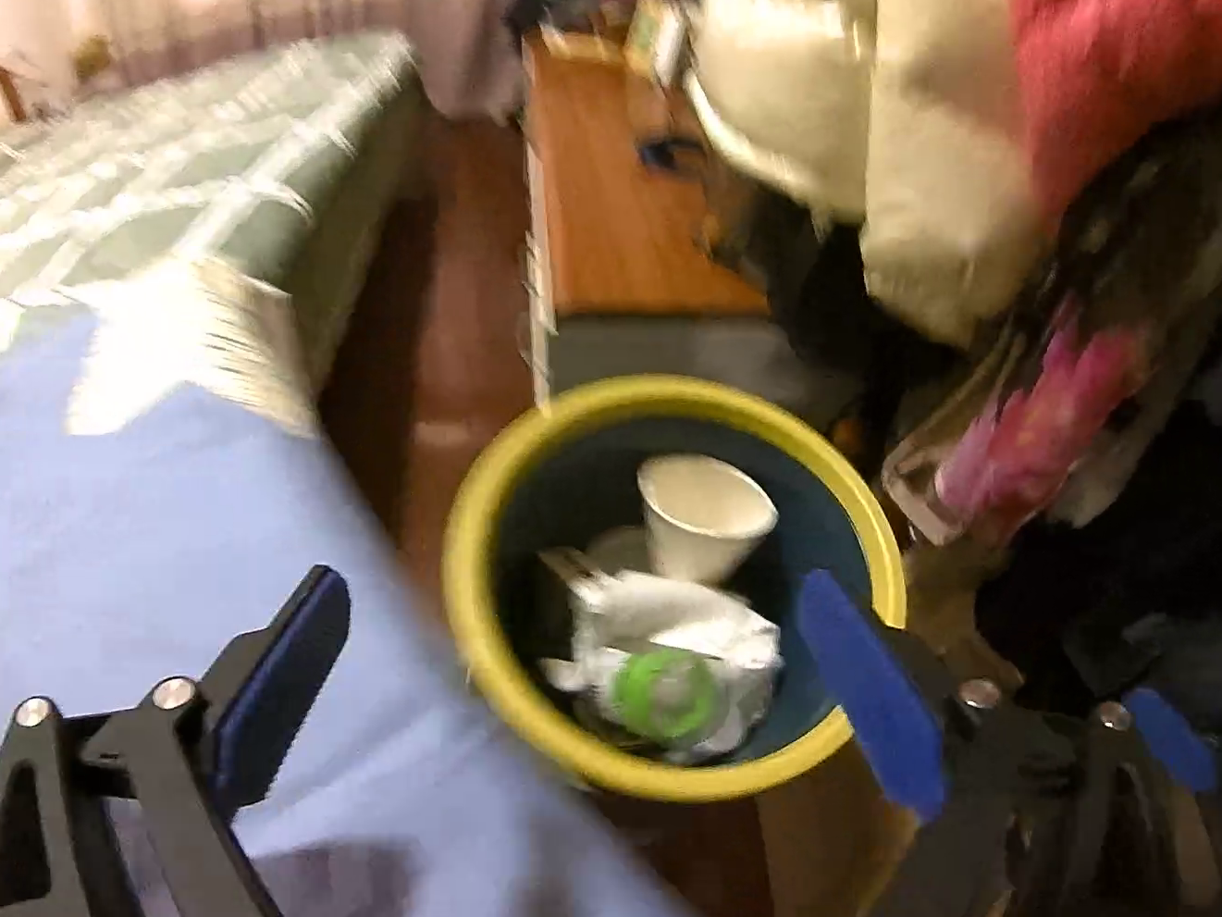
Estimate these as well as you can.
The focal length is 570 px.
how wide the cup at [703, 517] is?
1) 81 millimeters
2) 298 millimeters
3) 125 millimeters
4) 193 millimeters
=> 1) 81 millimeters
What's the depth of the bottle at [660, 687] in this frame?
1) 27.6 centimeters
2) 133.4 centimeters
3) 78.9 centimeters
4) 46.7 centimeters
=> 1) 27.6 centimeters
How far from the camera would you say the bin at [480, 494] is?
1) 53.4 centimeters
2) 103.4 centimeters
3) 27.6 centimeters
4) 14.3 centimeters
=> 3) 27.6 centimeters
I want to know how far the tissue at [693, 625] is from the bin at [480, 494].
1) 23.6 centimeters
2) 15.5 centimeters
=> 2) 15.5 centimeters
